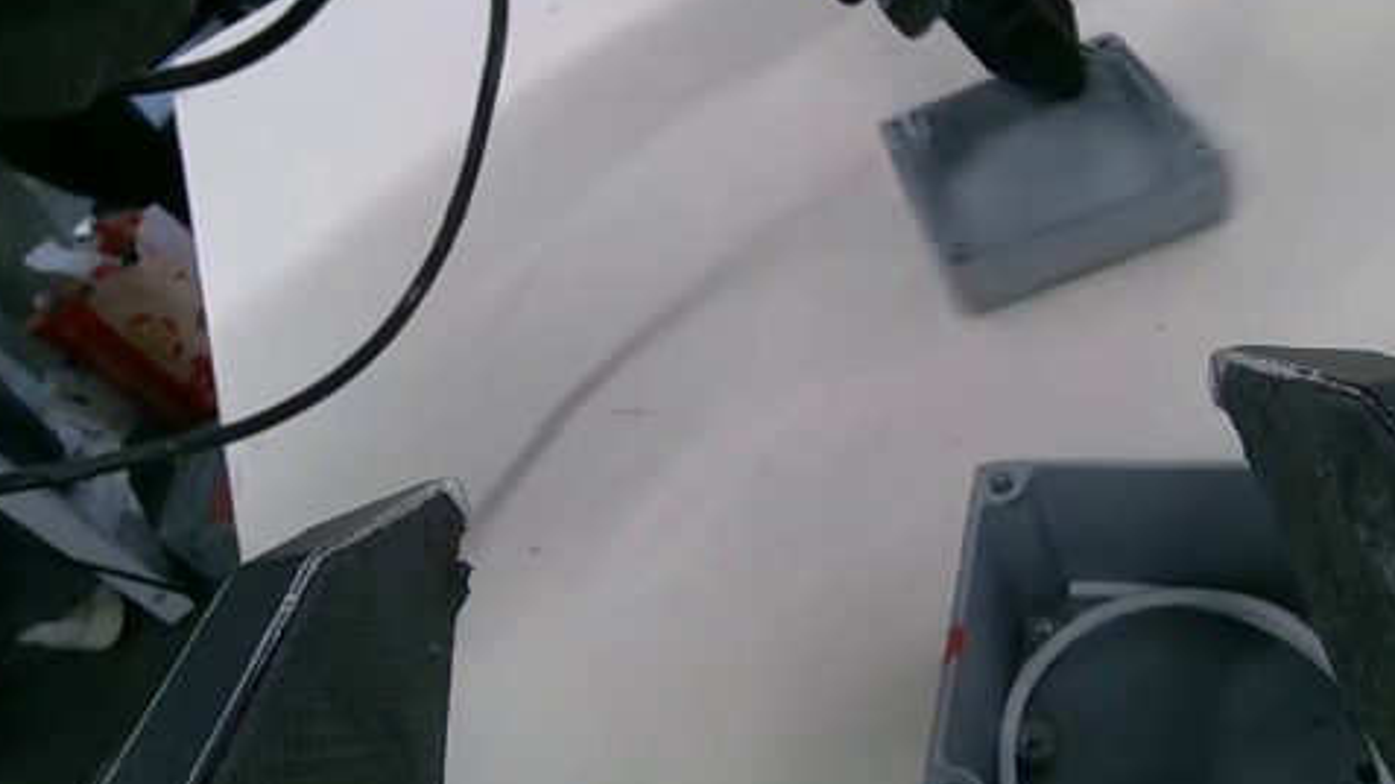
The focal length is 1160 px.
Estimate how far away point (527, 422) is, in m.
0.31
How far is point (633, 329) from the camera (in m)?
0.32
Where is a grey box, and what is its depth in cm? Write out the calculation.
Position in the image: (1033, 194)
Edges: (921, 223), (1187, 118)
Span in pixels = √((1187 - 921)² + (223 - 118)²) = 286 px
Physical span ≈ 7.3 cm
Distance from the camera = focal length · physical span / span in pixels = 1160 · 7.3 / 286 = 29.6 cm
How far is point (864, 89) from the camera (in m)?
0.37
